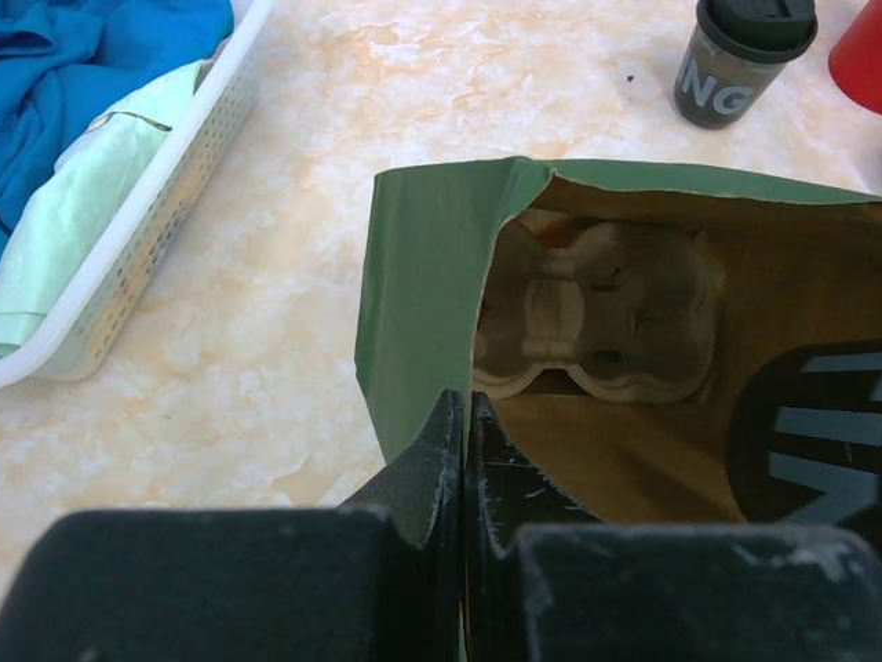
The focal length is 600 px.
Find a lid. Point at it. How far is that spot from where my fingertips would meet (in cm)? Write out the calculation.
Where the fingertips would meet: pixel (464, 409), depth ~ 14.9 cm
Lid: pixel (761, 28), depth ~ 42.1 cm
Forward = object depth - fingertip depth = 42.1 - 14.9 = 27.2 cm
Right of the fingertips ~ 21.2 cm
Down from the fingertips ~ -23.5 cm
Total distance = sqrt(forward**2 + right**2 + down**2) = sqrt(27.2**2 + 21.2**2 + (-23.5)**2) = 41.7 cm
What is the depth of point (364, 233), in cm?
45.0
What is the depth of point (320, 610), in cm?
3.0
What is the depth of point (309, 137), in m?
0.48
